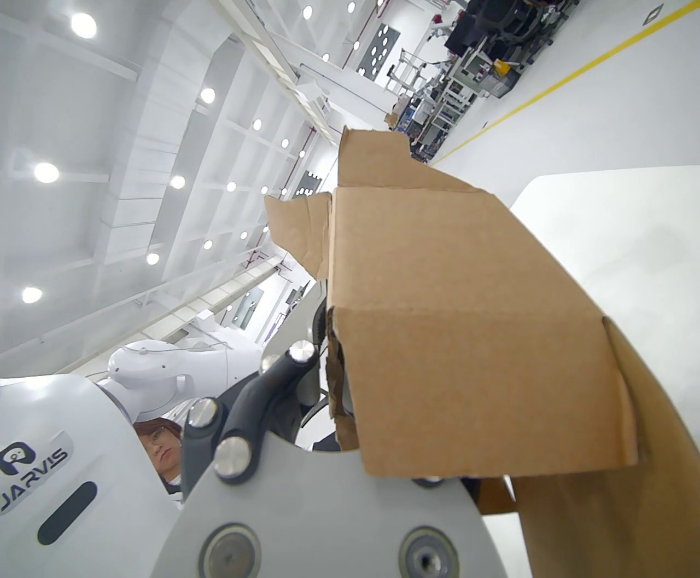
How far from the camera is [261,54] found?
13.541 feet

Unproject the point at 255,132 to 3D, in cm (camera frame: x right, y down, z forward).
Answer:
(-182.9, -290.6, 516.7)

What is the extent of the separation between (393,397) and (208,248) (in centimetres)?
667.9

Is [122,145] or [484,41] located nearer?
[484,41]

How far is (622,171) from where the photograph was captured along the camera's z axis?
1.000 feet

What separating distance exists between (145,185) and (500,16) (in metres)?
5.069

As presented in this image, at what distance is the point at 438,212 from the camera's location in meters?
0.110

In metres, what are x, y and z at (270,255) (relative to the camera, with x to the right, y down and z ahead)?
(-2.019, -0.554, 7.047)

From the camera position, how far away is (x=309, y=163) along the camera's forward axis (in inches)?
267.57

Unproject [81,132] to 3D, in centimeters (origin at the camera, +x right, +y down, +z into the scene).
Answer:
(-322.7, -175.0, 287.7)

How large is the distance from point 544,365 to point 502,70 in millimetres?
3327

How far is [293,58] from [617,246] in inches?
226.33

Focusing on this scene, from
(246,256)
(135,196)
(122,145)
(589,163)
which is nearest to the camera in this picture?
(589,163)

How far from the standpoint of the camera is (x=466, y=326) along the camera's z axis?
0.229ft

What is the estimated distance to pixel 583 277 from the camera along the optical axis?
0.988ft

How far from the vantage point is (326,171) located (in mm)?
6714

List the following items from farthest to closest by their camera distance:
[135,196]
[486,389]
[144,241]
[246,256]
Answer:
[246,256]
[144,241]
[135,196]
[486,389]

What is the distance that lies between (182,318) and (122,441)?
20.067 feet

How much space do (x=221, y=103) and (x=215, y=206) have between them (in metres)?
1.937

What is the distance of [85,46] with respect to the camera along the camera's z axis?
2410mm

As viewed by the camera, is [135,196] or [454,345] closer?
[454,345]

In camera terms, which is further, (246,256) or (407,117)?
(246,256)

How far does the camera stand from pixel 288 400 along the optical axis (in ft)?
0.247
